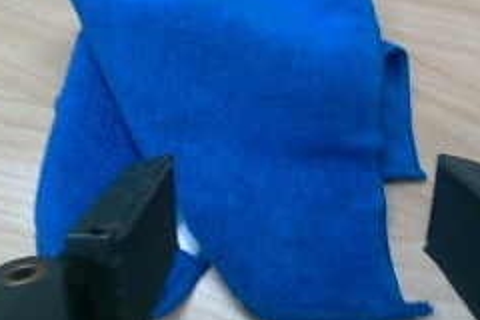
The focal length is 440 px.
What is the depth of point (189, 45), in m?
0.17
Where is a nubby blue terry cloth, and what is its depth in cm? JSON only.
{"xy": [237, 73], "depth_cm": 16.6}
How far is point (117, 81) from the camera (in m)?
0.16
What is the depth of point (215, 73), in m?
0.17
